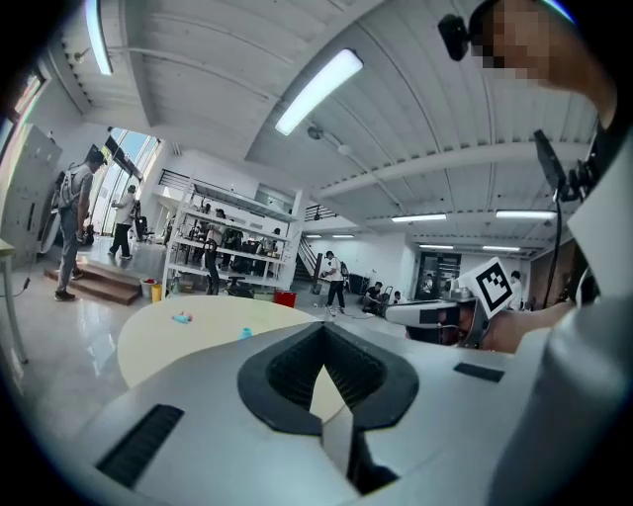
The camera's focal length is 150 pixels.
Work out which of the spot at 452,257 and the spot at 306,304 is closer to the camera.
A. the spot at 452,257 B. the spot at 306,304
B. the spot at 306,304
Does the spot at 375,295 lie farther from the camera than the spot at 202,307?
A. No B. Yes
B. Yes
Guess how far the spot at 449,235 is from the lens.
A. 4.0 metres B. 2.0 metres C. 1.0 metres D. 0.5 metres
A. 4.0 metres
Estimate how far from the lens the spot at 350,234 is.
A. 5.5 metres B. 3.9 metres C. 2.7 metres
A. 5.5 metres
